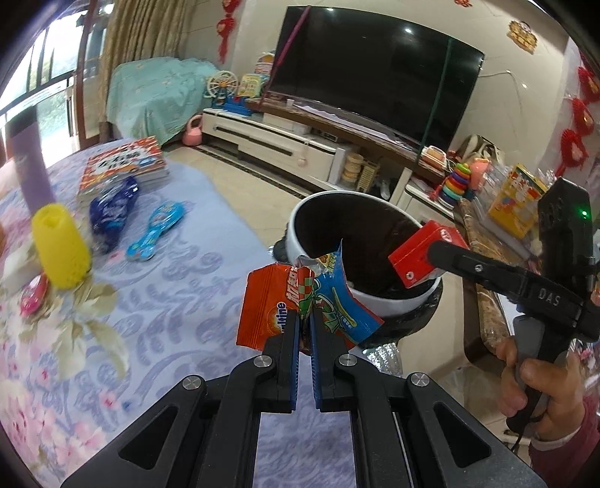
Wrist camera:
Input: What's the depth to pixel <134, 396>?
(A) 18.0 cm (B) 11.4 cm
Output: B
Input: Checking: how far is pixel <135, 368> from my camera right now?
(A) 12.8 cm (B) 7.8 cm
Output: A
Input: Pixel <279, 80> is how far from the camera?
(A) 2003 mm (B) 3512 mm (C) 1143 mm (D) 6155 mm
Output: C
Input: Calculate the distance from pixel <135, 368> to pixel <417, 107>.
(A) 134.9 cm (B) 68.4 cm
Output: A
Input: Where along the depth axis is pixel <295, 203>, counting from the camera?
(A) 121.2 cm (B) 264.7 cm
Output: A
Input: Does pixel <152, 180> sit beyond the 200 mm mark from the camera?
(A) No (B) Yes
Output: B
